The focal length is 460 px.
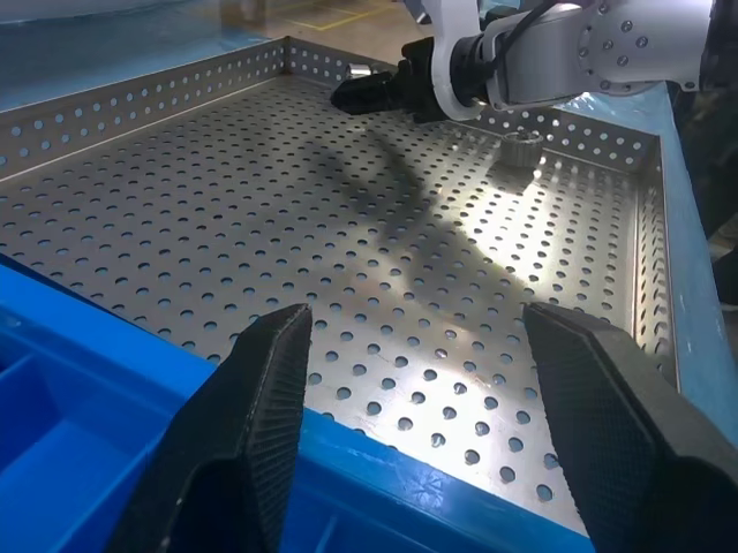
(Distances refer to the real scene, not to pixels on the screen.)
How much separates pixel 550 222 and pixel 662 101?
1.462 feet

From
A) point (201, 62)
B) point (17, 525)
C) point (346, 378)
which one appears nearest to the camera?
point (17, 525)

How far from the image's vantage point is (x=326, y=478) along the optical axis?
0.381 ft

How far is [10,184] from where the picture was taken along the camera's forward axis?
0.29m

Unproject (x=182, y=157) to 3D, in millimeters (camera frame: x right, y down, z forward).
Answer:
(-146, -95, 346)

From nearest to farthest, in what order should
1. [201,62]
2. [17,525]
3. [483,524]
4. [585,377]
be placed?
1. [585,377]
2. [483,524]
3. [17,525]
4. [201,62]

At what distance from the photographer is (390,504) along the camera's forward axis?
0.11m

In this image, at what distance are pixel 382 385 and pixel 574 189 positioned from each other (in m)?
0.28

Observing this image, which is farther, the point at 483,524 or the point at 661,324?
the point at 661,324

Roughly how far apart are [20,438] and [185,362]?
72 mm

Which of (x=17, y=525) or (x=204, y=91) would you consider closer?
(x=17, y=525)

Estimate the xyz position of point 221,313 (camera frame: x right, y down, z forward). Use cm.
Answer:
(-7.6, 1.7, 22.8)

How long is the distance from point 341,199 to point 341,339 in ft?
0.44

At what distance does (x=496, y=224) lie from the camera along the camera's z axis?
0.33 m

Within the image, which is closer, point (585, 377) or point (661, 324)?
point (585, 377)

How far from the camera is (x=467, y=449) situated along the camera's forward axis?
0.614ft

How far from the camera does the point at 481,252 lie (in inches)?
11.70

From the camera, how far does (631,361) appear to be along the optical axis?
74mm

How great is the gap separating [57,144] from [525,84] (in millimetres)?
331

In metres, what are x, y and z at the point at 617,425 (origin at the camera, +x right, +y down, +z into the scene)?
(0.037, 0.022, 0.068)

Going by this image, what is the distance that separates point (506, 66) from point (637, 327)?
0.19 meters

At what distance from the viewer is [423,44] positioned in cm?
34.1

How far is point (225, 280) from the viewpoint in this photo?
0.25 metres
